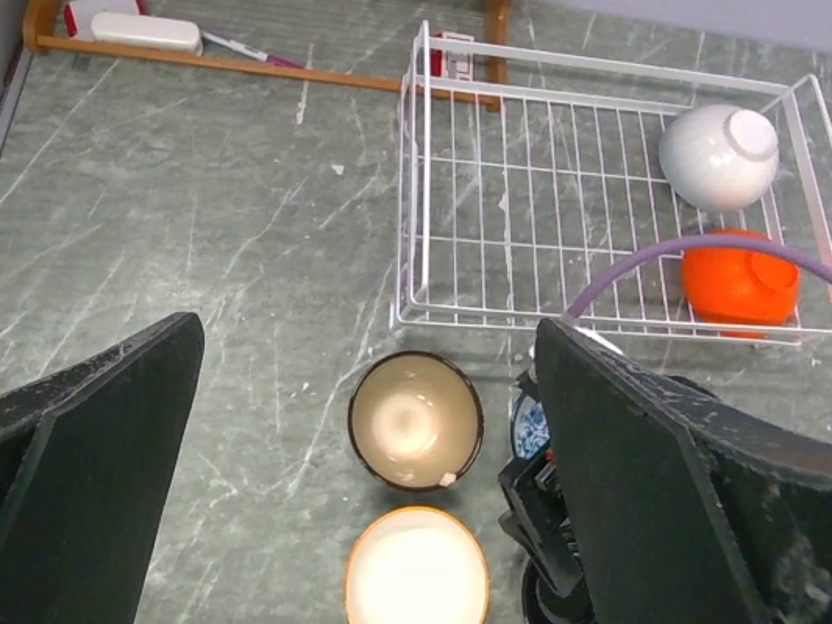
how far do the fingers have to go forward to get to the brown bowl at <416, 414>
The brown bowl at <416, 414> is 16.1 centimetres ahead.
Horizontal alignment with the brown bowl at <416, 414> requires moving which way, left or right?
I'm going with right.
